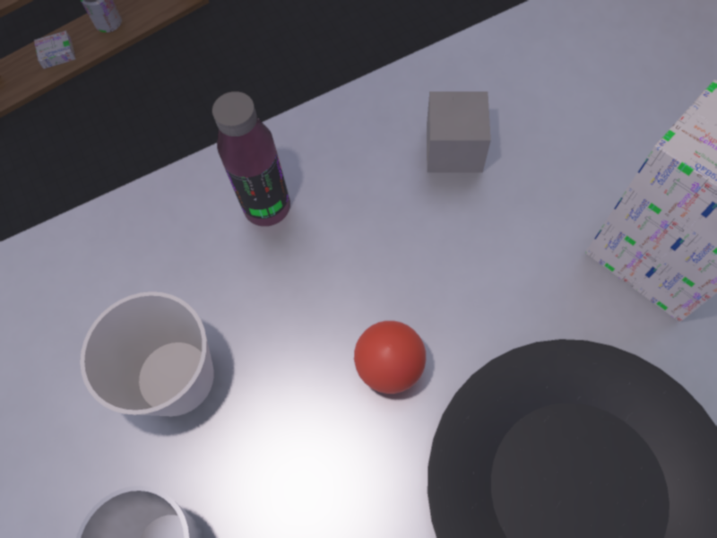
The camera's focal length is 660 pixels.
* **distant one of the spot at (229, 51), the bottle at pixel (250, 160):** the spot at (229, 51)
* **the cup at pixel (148, 357) z-depth:** 547 mm
* **closer to viewer the block at pixel (457, 131) vs the ball at pixel (390, 357):** the ball
* **depth at the spot at (168, 381):** 538 mm
* **the spot at (21, 334) distance to camera:** 563 mm
* **the spot at (662, 389) camera range:** 508 mm
* **the spot at (547, 423) camera distance:** 512 mm
* **the spot at (590, 342) depth estimate:** 524 mm
